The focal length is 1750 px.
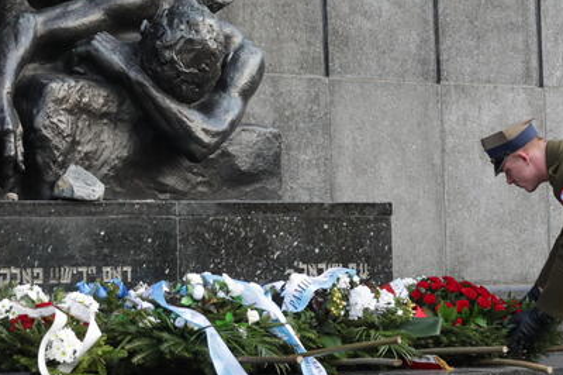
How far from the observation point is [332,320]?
26.6ft

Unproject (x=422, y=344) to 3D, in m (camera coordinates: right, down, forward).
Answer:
(0.66, 0.73, 8.20)

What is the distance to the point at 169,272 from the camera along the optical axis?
869 centimetres

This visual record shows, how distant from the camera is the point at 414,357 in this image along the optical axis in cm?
799

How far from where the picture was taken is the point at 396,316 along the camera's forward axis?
26.7 feet

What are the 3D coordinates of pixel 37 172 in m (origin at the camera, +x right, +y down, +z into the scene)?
(-1.22, -0.07, 8.78)

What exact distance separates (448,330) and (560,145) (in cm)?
103

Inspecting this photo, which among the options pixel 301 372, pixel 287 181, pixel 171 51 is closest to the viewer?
pixel 301 372

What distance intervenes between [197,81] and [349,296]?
1.70 meters

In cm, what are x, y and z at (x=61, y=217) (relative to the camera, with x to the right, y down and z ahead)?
(-104, 14, 833)

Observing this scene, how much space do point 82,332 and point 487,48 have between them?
598cm

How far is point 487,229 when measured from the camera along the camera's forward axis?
1242 cm

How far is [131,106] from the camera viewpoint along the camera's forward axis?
9213 mm

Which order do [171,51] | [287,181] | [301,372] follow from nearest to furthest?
[301,372] → [171,51] → [287,181]

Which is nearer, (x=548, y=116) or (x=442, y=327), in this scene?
(x=442, y=327)

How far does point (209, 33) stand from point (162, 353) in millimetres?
2388

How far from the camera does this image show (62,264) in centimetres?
831

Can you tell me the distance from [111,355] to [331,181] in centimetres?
470

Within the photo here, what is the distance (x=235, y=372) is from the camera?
23.5 feet

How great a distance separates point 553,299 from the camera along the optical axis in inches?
311

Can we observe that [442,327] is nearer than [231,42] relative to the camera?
Yes

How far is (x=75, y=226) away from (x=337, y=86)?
3.74 meters

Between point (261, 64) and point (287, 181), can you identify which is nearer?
point (261, 64)
